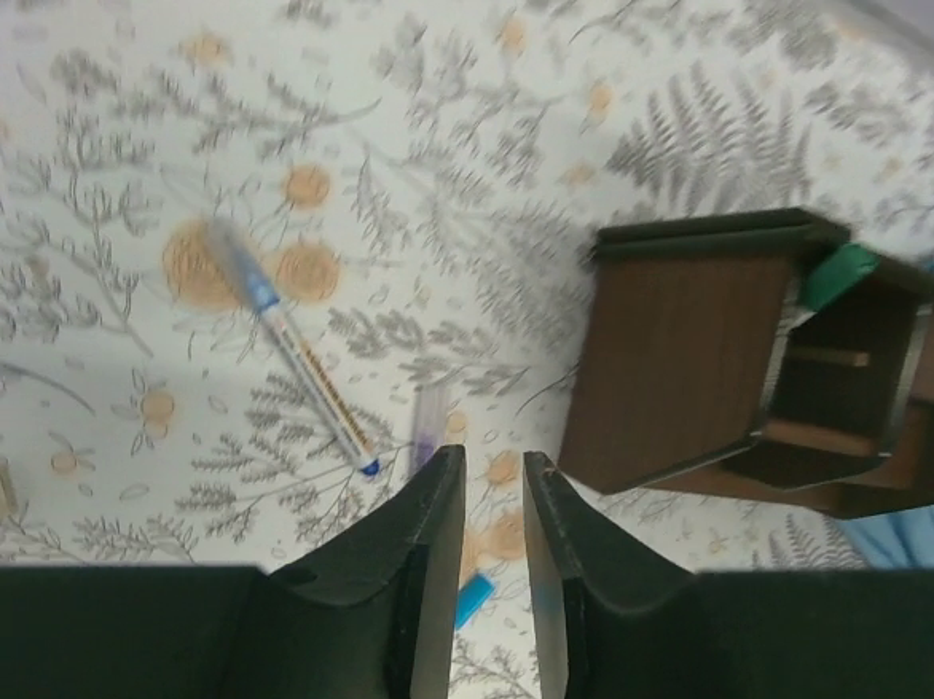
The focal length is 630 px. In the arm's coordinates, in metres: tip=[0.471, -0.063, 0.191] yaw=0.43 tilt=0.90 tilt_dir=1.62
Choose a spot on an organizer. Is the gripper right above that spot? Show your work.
Organizer: at (686, 367)
Where the gripper would land: (346, 403)
Error right in the picture ≈ 0.126 m
Error up in the picture ≈ 0.019 m
Picture right, in the arm's axes = (cos(yaw), sin(yaw)) = (cos(0.43), sin(0.43)) = (0.909, 0.417)
Picture up, in the arm's axes = (-sin(yaw), cos(yaw)) = (-0.417, 0.909)
Move = error right × picture right + error up × picture up = 0.126 × (0.909, 0.417) + 0.019 × (-0.417, 0.909) = (0.107, 0.070) m
Goal = tip + move = (0.471, -0.063) + (0.107, 0.070) = (0.578, 0.007) m
Distance to move = √(0.107² + 0.070²) = 0.128 m
Lined up (within 0.02 m)? 0.128 ≥ 0.02, so no
